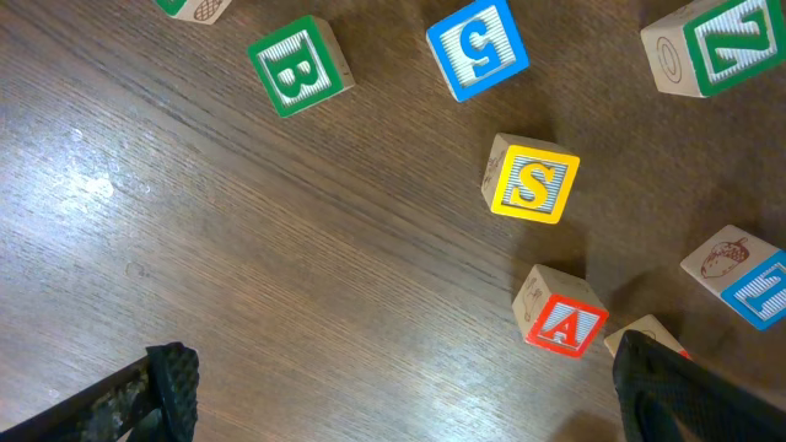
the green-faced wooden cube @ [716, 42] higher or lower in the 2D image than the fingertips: higher
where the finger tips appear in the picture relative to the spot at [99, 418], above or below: above
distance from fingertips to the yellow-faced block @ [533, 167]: 10.5 centimeters
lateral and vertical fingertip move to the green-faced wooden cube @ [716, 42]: 11.6 centimeters to the right; 6.8 centimeters up
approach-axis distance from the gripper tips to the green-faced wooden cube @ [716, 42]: 8.5 centimeters
